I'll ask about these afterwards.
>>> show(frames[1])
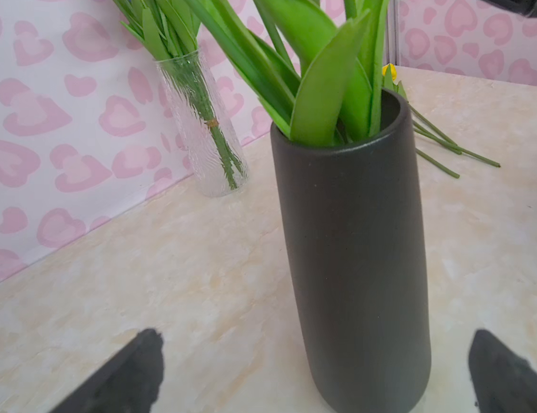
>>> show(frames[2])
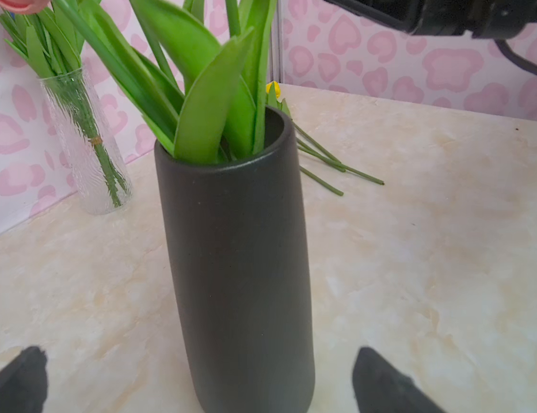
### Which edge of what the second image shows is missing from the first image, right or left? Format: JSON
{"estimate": "right"}

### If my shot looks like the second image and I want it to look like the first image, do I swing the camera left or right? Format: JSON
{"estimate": "left"}

